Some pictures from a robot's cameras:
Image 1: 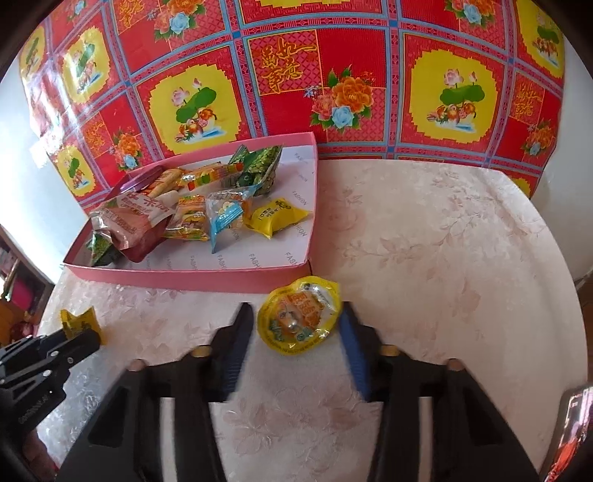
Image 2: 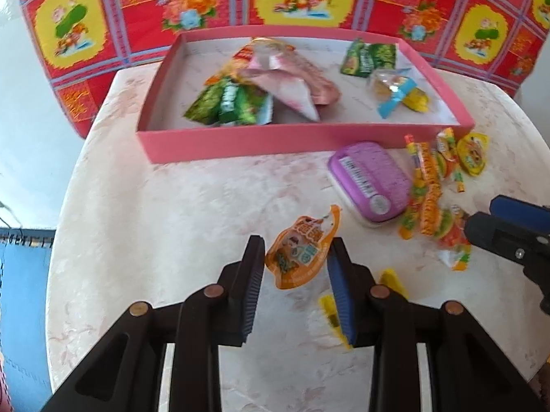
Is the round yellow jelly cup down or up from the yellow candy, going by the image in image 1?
Down
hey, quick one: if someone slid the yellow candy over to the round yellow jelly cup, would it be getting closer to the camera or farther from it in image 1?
Closer
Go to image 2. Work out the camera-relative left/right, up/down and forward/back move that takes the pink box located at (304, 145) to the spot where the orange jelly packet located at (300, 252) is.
Left by 0.5 centimeters, then down by 5.6 centimeters, then back by 6.6 centimeters
